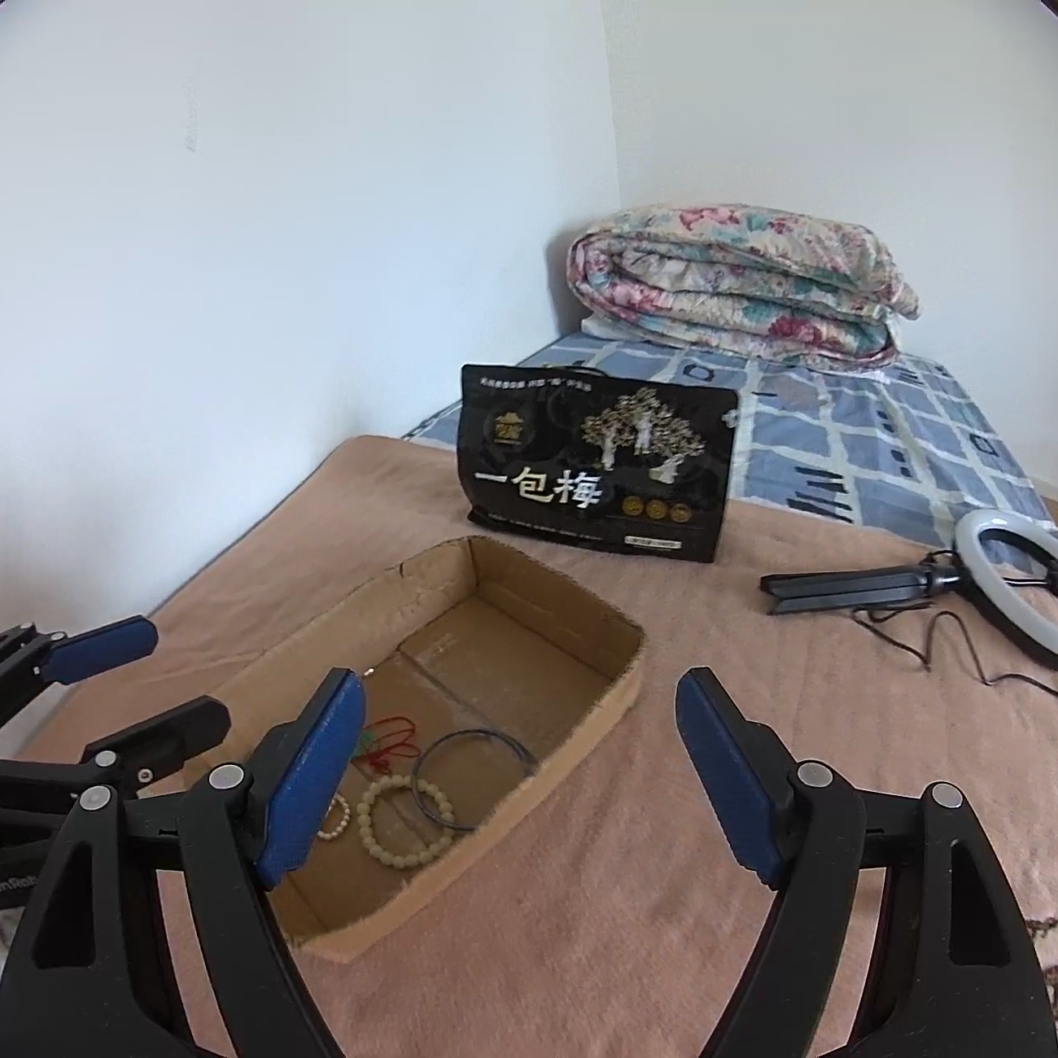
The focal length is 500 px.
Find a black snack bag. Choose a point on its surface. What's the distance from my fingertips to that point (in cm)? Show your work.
Where the fingertips would meet: at (524, 679), depth: about 12.9 cm
Black snack bag: at (578, 456), depth: about 40.9 cm
Forward = object depth - fingertip depth = 40.9 - 12.9 = 28.0 cm
Right of the fingertips: about 4.7 cm
Down from the fingertips: about -10.6 cm
Straight-line distance = sqrt(forward^2 + right^2 + down^2) = sqrt(28.0^2 + 4.7^2 + (-10.6)^2) = 30.3 cm
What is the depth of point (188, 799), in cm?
6.1
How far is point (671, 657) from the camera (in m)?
0.338
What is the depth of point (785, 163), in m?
0.927
